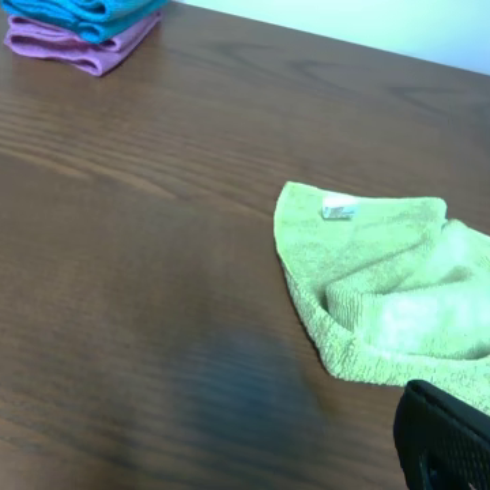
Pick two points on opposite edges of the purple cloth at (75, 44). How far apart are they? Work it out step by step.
Real size ≈ 12.4 cm
Edges: (10, 47), (139, 43)
Size in pixels = √((139 - 10)² + (47 - 43)²) = 129 px
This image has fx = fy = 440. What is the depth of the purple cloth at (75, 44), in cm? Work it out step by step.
Depth = focal length × real size / size in pixels = 440 × 12.4 / 129 = 42.3 cm
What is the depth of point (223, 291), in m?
0.272
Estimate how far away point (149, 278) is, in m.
0.270
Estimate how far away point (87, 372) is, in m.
0.226
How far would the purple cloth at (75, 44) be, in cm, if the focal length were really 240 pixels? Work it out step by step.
Depth = focal length × real size / size in pixels = 240 × 12.4 / 129 = 23.1 cm
